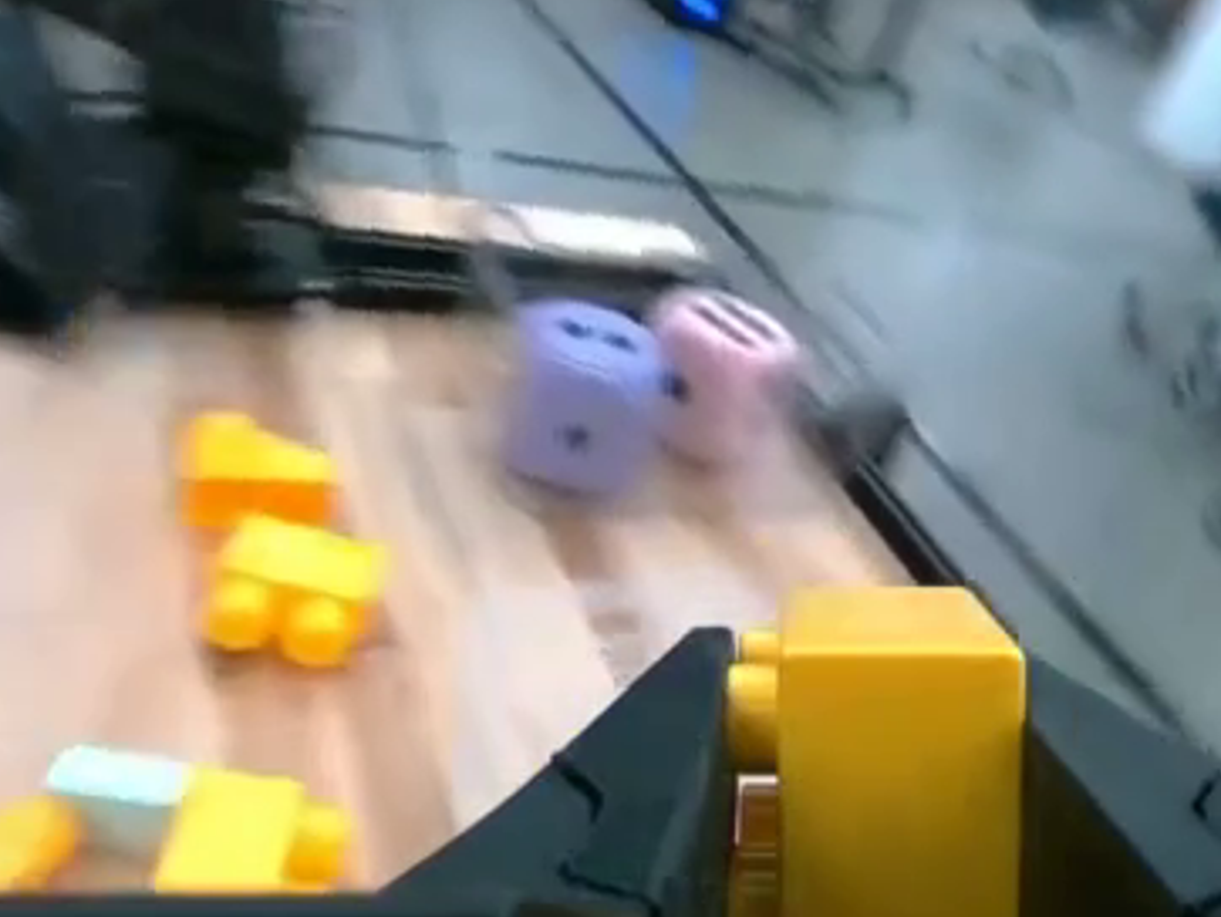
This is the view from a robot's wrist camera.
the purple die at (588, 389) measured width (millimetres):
78
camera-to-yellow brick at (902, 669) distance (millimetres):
87
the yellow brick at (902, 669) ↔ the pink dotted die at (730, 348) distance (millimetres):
578
